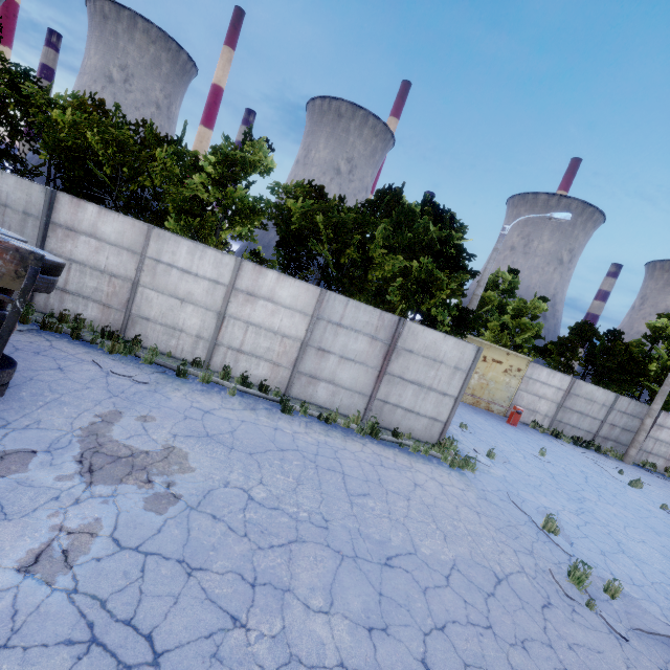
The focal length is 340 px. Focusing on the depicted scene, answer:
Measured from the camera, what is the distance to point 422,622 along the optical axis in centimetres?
476

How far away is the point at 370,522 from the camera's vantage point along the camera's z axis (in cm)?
644

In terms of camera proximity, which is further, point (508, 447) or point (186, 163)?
point (508, 447)

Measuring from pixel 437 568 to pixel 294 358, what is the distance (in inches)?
267

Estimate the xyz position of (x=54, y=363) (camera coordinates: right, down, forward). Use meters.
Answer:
(-6.60, 0.68, 7.89)

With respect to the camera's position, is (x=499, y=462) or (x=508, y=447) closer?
(x=499, y=462)

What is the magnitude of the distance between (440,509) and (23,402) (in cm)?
884

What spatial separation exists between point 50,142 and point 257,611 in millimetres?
14241

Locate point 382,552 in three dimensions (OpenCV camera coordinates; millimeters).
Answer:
(826, 3767, 5809)

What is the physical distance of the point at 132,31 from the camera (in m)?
74.6

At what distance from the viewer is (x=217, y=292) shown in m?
10.4

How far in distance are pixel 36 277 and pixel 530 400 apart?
23.2 m

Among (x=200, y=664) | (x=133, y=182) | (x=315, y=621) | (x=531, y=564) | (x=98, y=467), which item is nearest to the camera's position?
(x=200, y=664)

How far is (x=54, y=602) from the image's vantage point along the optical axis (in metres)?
3.45

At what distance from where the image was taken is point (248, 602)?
4.15 m

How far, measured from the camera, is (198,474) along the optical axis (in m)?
6.02

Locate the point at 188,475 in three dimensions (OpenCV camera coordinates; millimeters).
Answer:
(-2576, 2484, 5910)

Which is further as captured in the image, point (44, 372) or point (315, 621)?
point (44, 372)

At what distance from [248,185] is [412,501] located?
11744mm

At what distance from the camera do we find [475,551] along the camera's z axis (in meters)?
6.78

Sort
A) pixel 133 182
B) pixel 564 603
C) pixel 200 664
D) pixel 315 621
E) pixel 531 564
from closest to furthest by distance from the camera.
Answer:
pixel 200 664
pixel 315 621
pixel 564 603
pixel 531 564
pixel 133 182

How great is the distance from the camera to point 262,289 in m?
10.5

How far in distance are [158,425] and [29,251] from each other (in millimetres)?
3816
